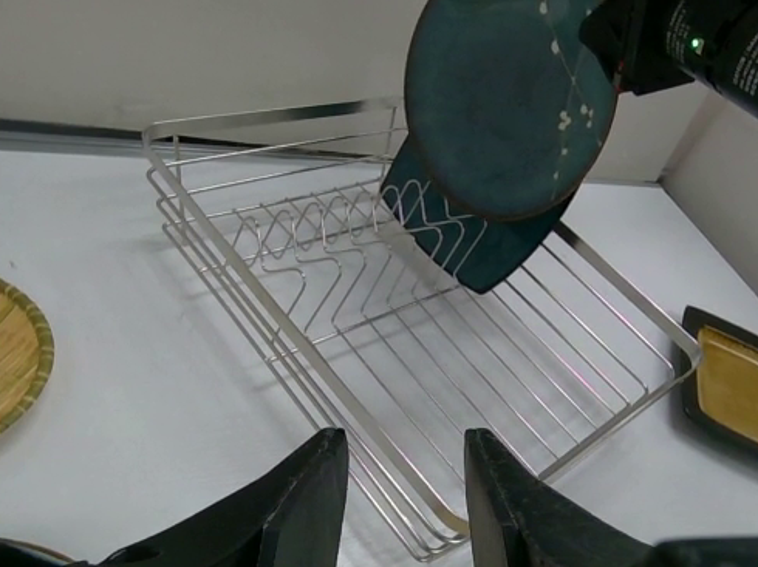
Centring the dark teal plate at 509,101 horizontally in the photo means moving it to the left.
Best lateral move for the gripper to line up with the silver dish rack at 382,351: left.
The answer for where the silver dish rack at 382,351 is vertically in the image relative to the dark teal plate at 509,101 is down.
